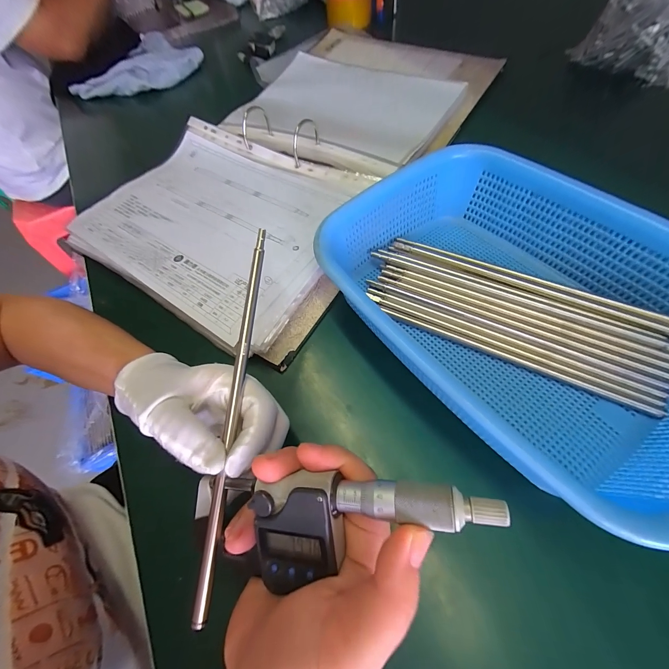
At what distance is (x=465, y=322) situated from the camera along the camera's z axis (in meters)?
0.260

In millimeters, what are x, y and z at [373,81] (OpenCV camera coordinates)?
(58, -382, 443)

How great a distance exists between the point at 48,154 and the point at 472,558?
3.715 feet

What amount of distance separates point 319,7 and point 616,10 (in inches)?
21.59

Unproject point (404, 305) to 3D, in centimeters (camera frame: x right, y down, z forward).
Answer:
(6.6, -2.8, 27.8)

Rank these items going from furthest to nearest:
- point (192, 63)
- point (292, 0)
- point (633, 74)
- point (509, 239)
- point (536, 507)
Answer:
point (292, 0), point (192, 63), point (633, 74), point (509, 239), point (536, 507)

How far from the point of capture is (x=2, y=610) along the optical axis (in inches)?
5.87

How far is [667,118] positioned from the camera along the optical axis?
1.566 ft

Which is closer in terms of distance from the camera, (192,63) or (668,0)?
(668,0)

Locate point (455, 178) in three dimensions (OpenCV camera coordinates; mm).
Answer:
(122, -158, 297)

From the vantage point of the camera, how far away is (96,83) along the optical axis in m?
0.536

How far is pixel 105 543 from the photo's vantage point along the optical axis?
0.242 m

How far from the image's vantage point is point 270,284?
284 mm

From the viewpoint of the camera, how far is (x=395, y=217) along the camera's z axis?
30.1 cm

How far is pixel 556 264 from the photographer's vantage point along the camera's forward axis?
0.279 metres

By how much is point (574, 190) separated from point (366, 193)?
0.171m

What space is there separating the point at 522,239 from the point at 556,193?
0.162ft

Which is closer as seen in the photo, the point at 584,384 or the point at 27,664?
the point at 27,664

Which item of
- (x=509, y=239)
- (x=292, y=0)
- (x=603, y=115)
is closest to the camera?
(x=509, y=239)

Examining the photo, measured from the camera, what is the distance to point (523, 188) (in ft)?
0.880

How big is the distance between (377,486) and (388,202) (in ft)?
0.822

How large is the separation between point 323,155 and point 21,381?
52.92 inches

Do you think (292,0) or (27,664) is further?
(292,0)
